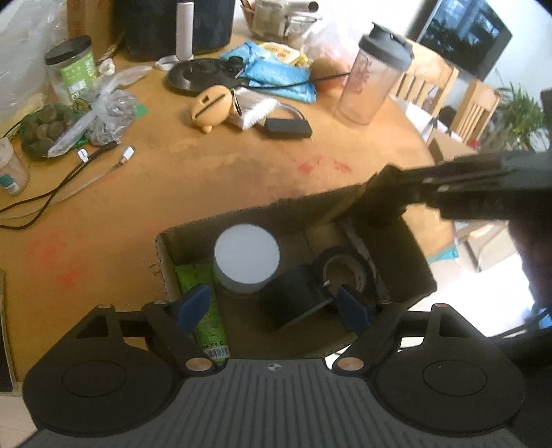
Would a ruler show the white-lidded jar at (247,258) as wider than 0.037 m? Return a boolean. true
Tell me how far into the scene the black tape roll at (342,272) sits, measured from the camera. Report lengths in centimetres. Estimated at 26.2 cm.
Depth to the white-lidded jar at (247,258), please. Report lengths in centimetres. Somewhere near 19.3 cm.
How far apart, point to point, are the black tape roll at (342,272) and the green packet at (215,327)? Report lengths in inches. They're about 5.4 in apart.
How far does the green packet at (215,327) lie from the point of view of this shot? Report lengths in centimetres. About 21.0 cm.
